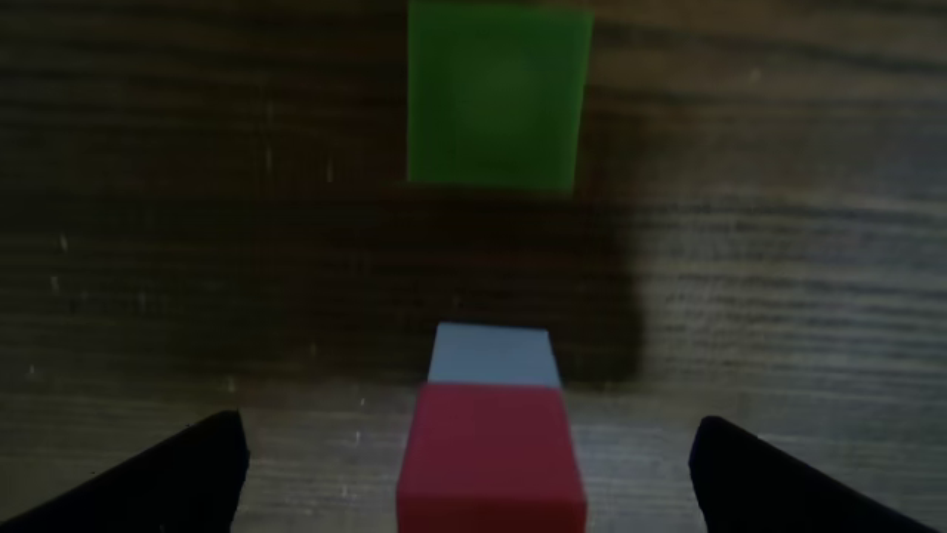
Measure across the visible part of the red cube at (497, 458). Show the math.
Real size ≈ 2.5 cm
Edges: (404, 458), (573, 458)
Size in pixels = 573 − 404 = 169 px
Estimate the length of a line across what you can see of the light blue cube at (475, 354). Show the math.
Real size ≈ 2.5 cm
Edges: (433, 353), (554, 356)
Size in pixels = √((554 − 433)² + (356 − 353)²) = 121 px
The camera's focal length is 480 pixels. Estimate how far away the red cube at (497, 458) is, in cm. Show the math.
Depth = focal length × real size ÷ size in pixels = 480 × 2.5 ÷ 169 = 7.1 cm
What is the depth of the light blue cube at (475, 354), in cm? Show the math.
Depth = focal length × real size ÷ size in pixels = 480 × 2.5 ÷ 121 = 9.9 cm
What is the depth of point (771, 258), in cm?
10.5
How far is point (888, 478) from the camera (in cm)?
12.3
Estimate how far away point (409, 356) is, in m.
0.116
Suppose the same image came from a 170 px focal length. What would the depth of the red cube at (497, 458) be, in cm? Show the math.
Depth = focal length × real size ÷ size in pixels = 170 × 2.5 ÷ 169 = 2.5 cm
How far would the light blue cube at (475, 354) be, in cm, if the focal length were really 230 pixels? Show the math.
Depth = focal length × real size ÷ size in pixels = 230 × 2.5 ÷ 121 = 4.8 cm
